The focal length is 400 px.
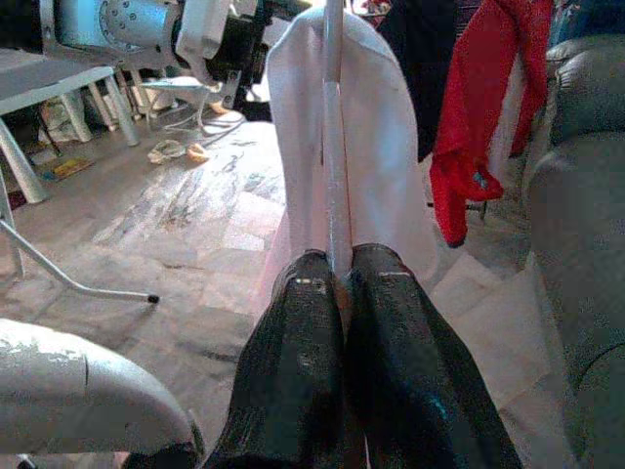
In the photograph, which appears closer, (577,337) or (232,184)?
(577,337)

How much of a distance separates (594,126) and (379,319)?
0.973m

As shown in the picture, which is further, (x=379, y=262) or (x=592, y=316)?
(x=592, y=316)

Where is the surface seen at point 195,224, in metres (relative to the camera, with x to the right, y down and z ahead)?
(-0.429, -0.022, 1.452)

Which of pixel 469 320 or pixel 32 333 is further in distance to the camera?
pixel 469 320

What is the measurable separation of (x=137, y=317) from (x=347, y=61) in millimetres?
1129

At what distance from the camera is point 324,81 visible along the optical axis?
126 millimetres

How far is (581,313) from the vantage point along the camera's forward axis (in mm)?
523

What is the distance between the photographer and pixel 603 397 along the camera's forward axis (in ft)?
1.465

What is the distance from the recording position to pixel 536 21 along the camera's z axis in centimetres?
73.9

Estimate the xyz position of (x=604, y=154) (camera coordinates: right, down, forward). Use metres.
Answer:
(0.570, -0.147, 0.763)

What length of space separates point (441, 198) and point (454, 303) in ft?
0.923

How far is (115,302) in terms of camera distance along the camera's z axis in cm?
115.5

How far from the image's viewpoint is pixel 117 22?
28.5 centimetres

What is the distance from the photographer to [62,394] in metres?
0.324

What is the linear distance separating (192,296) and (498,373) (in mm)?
812

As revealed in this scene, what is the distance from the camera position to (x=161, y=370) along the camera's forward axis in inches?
37.50

